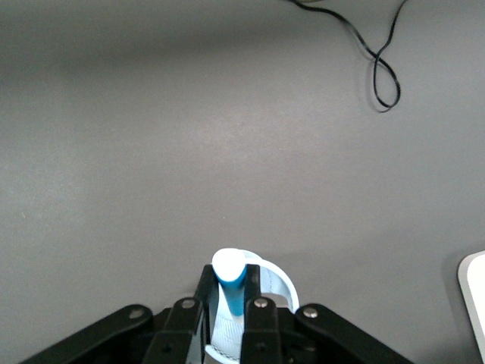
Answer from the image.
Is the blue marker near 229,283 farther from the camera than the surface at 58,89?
Nope

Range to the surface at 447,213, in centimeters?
38.8 cm

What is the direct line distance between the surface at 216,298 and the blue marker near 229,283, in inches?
0.8 in

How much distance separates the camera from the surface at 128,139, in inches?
13.5 in

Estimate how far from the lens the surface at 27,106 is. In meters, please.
0.332 m

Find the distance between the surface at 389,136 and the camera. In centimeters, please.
38.9 cm

